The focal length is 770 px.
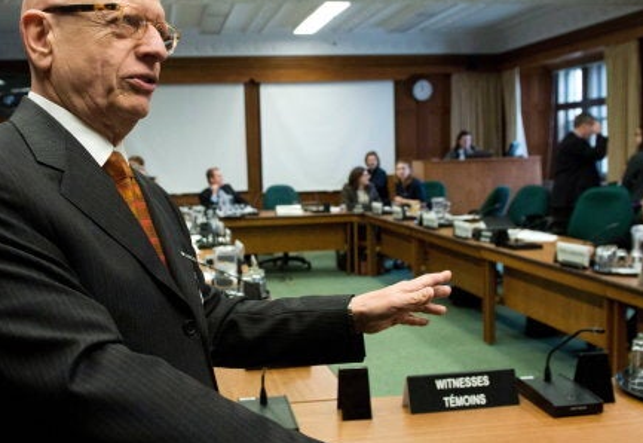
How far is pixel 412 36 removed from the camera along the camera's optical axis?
12127mm

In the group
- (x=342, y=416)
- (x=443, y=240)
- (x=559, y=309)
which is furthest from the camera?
(x=443, y=240)

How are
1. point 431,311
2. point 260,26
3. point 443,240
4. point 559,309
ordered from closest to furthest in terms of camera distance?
1. point 431,311
2. point 559,309
3. point 443,240
4. point 260,26

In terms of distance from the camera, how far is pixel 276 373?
7.55ft

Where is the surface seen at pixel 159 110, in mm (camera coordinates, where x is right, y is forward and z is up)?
(-2415, 11511, 1647)

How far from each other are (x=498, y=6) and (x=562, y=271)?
6.85m

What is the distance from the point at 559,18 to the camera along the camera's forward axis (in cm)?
1043

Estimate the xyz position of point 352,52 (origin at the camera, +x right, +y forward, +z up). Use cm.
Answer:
(48, 1197, 259)

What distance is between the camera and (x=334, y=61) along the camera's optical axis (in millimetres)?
11972

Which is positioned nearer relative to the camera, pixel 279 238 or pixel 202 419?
pixel 202 419

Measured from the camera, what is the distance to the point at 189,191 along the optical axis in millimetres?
11757

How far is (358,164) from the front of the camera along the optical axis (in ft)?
40.0

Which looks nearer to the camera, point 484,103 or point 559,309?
point 559,309

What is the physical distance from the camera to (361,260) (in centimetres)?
871

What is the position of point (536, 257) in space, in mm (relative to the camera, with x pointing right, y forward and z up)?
(1284, 4602, -218)

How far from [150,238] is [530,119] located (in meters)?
11.6

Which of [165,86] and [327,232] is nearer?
[327,232]

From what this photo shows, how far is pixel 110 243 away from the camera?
3.14 feet

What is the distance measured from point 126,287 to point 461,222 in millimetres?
5146

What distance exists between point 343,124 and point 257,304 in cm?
1080

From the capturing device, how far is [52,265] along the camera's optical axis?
2.76 feet

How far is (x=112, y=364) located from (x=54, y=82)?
433 millimetres

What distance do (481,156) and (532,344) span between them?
548 centimetres
